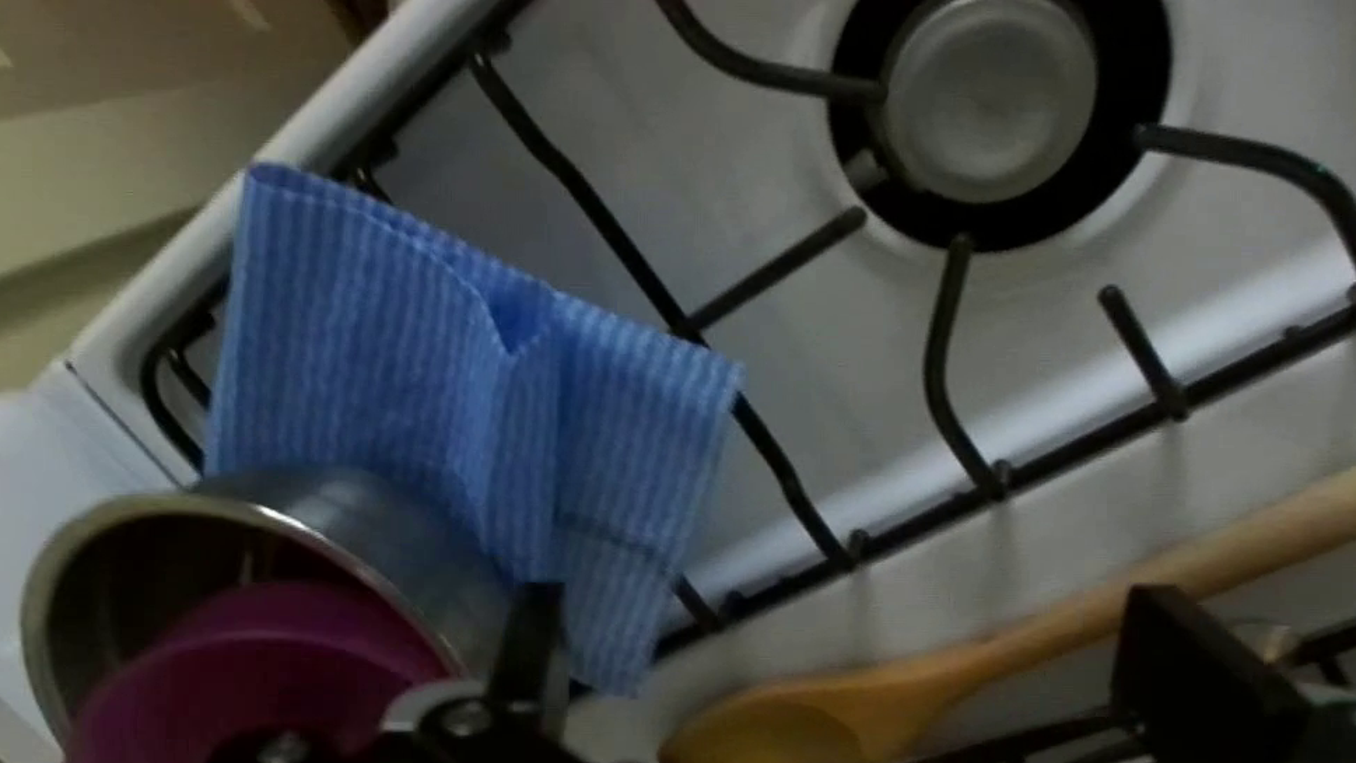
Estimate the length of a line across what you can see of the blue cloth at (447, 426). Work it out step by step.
Actual span ≈ 17.8 cm
Edge pixels: (225, 326), (689, 536)
Span in the image = √((689 − 225)² + (536 − 326)²) = 509 px
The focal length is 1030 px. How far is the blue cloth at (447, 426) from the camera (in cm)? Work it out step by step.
Depth = focal length × actual span / span in the image = 1030 × 17.8 / 509 = 36.0 cm
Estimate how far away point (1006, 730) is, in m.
0.397
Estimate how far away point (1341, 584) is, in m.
0.339
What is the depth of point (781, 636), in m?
0.412
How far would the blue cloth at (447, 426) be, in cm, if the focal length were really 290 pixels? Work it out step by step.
Depth = focal length × actual span / span in the image = 290 × 17.8 / 509 = 10.1 cm
